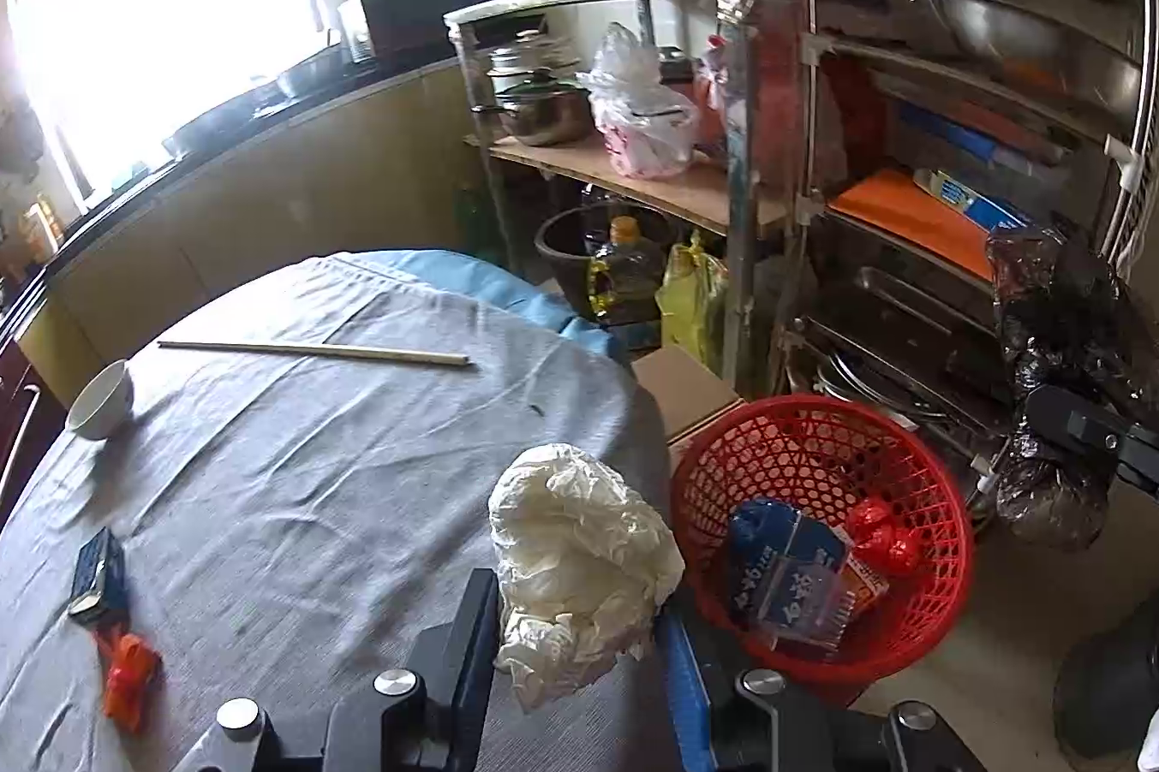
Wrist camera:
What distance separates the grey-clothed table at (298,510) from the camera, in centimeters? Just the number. 35
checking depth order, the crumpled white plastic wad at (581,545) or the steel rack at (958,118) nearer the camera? crumpled white plastic wad
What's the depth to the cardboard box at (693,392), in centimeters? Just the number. 60
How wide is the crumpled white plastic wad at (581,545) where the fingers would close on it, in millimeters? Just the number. 39
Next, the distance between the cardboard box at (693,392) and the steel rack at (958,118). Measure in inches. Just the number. 20
